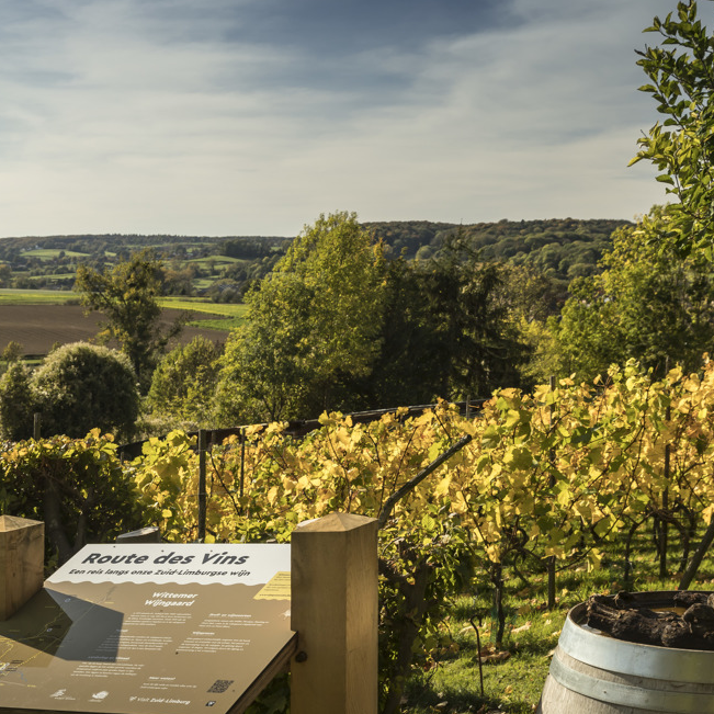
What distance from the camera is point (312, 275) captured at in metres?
38.0

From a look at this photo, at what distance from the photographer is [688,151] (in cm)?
393

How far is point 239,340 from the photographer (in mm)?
35638

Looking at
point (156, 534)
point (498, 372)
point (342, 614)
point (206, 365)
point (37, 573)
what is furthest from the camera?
point (206, 365)

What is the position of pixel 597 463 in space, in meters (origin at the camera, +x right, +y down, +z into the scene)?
(1.48, 0.65, 5.27)

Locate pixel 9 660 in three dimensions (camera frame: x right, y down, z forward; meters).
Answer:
(-0.90, 0.79, 2.22)

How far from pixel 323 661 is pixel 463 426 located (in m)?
2.79

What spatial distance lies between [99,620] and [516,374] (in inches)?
1462

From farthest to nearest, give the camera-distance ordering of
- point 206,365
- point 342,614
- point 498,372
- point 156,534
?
point 206,365 → point 498,372 → point 156,534 → point 342,614

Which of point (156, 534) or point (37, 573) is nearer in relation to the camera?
point (37, 573)

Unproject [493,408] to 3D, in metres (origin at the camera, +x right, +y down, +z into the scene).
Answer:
(1.19, 0.45, 7.49)

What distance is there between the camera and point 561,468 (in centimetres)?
564

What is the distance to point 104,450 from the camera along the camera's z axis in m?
4.49

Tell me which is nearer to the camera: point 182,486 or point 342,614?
point 342,614

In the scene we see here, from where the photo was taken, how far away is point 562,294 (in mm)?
77680

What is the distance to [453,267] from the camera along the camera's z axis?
39.3 meters

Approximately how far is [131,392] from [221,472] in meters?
22.6

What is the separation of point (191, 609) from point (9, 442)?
2763 mm

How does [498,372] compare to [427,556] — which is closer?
[427,556]

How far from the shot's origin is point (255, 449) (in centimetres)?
635

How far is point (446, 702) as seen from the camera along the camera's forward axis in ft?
16.3

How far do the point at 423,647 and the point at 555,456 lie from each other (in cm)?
276

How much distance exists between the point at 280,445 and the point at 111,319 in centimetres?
4258
